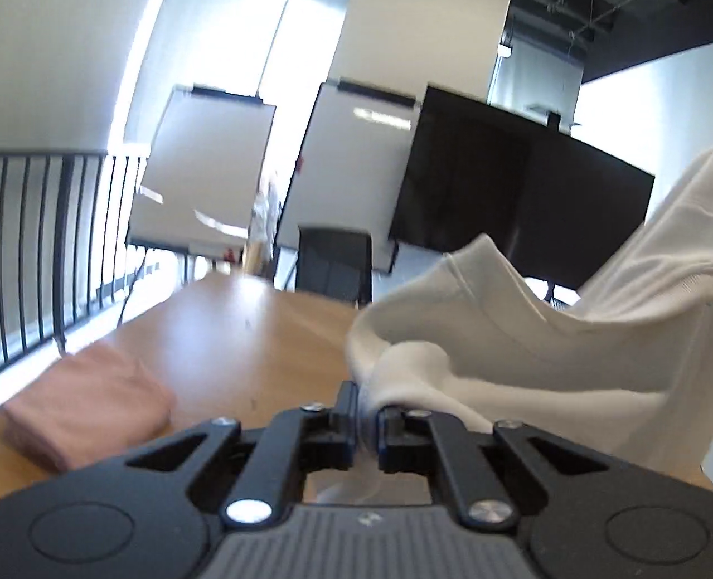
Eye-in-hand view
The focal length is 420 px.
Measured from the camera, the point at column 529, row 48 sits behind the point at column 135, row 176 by 124 centimetres.
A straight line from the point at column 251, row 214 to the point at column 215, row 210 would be 15 centimetres long.
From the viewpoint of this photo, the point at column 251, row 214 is 165 centimetres away.
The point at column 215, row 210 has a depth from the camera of 161 centimetres.
